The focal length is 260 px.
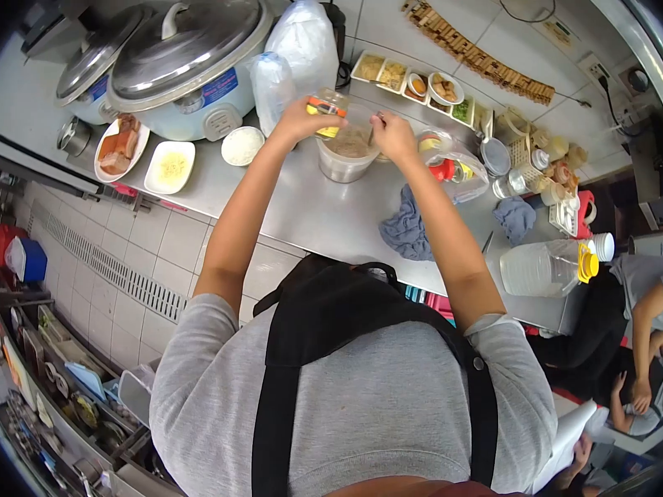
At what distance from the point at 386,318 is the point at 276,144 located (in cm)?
27.5

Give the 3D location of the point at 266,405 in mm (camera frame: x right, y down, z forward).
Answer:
(-51, 121, 166)

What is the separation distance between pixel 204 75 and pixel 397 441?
0.576m

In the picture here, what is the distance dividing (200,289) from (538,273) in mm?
709

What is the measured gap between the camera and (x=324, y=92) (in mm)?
357

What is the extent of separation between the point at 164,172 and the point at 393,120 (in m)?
0.590

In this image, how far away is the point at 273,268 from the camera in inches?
53.71

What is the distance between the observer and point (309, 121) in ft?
1.146

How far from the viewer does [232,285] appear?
1.135ft

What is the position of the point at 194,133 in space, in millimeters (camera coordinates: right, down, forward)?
(-348, -288, 529)

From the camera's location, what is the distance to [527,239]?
639 mm

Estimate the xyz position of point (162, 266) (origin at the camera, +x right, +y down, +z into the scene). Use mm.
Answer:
(-1030, 107, 1303)

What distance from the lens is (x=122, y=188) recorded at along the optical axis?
0.837 meters

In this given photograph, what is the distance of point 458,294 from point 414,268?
285 mm

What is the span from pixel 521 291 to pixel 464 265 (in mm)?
401

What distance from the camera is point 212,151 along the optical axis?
0.578 m

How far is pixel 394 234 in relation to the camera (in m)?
0.603

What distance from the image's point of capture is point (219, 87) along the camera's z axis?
0.415 meters
